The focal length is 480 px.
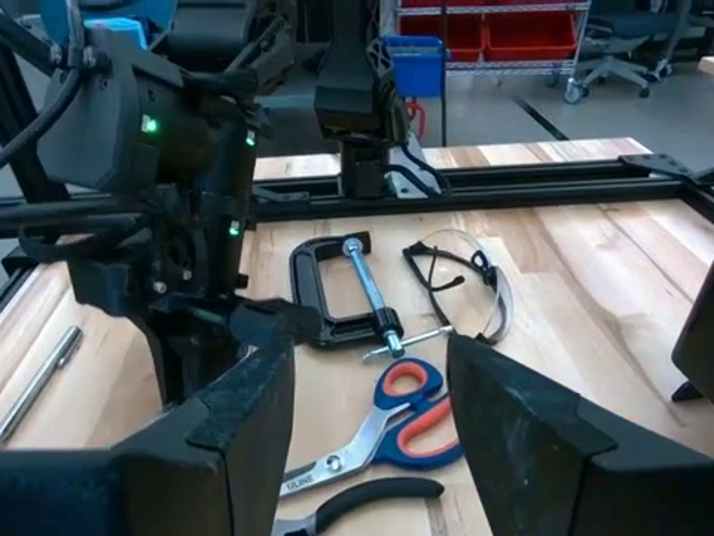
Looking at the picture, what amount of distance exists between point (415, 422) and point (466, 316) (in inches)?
4.92

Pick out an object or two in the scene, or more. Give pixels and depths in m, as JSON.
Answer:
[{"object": "C-clamp", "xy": [348, 291], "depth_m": 0.442}]

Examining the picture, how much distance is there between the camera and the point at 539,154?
673 mm

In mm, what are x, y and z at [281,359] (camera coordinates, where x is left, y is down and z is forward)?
(14, 17, 89)

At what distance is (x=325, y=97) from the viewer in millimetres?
460

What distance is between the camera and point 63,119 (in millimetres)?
211

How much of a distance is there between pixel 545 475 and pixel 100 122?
21.1 centimetres

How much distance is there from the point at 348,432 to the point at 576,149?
54.6 centimetres

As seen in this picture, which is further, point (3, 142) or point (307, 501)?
point (3, 142)

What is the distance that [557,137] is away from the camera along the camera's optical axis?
267.3 cm

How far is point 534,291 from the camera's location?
443 mm

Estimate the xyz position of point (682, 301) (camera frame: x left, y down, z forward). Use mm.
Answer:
(-277, 29, 426)

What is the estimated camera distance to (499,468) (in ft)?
0.27

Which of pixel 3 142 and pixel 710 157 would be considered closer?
pixel 3 142

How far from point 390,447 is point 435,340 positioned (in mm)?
112

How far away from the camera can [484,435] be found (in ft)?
0.29

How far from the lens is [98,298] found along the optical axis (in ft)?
0.81

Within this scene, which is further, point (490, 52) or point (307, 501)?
point (490, 52)
